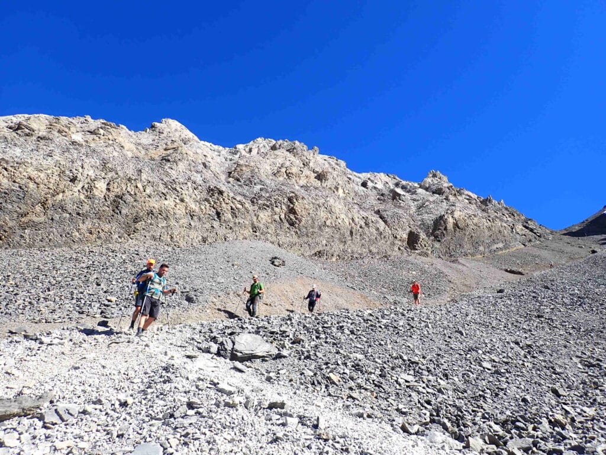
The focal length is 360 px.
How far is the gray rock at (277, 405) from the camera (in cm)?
525.4
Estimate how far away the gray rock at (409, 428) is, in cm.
552.7
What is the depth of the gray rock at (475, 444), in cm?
534.4
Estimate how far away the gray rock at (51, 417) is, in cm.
443.4
